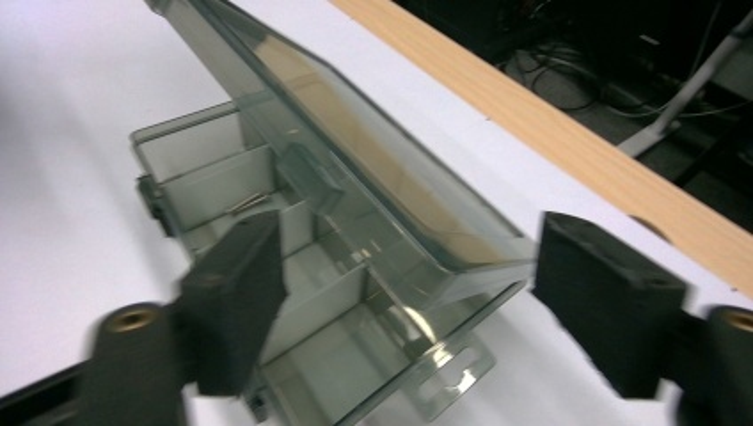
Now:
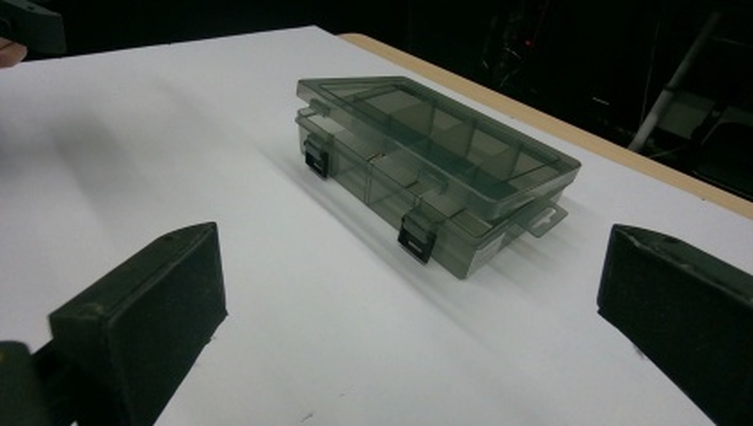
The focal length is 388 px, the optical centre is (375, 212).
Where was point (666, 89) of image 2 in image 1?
[732, 35]
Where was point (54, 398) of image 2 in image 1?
on the gripper
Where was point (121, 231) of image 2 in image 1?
out of view
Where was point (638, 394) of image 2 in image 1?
out of view
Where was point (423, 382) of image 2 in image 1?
out of view
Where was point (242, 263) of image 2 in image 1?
out of view
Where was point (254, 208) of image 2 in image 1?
[49, 293]
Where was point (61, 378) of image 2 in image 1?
on the gripper
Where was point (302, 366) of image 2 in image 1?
out of view
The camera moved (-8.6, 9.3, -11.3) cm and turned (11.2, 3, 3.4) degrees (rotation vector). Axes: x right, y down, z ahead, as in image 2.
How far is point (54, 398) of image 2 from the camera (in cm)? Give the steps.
Same point in image 1: it moves with the camera, so can't triangulate
Estimated depth ~ 5.2 cm
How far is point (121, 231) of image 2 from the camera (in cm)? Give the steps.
Same point in image 1: out of view, so can't triangulate
Estimated depth ~ 26.1 cm
